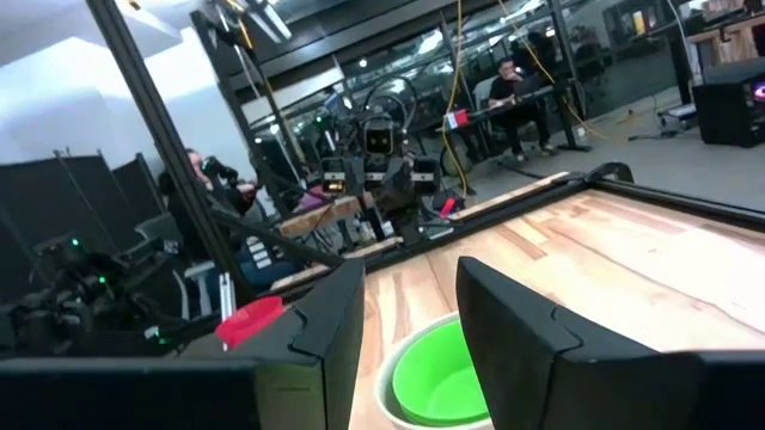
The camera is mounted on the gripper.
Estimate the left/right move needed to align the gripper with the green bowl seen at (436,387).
3.8 cm to the right, approximately.
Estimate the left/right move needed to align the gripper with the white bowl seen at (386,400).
0.6 cm to the left, approximately.
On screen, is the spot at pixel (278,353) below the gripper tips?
Yes.
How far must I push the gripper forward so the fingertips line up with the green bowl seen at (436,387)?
About 17.0 cm, forward only.
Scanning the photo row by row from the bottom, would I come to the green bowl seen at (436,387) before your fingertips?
Yes.
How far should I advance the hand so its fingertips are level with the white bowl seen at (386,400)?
Close to 13.2 cm.
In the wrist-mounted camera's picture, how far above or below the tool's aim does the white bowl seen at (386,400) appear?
The white bowl seen at (386,400) is 18.3 cm down.
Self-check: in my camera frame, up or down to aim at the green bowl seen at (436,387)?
The gripper should go down.
